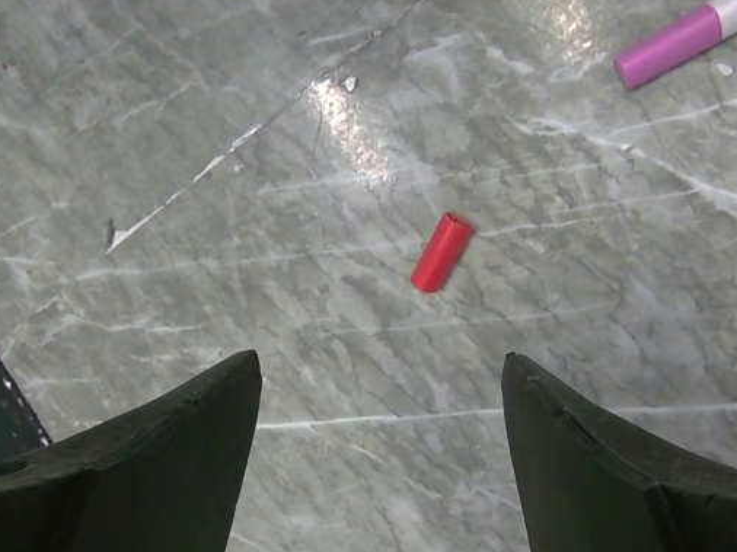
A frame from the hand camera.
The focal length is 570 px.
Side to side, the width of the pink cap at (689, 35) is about 12 millimeters.
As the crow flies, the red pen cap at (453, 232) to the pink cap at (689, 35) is 98 millimeters.
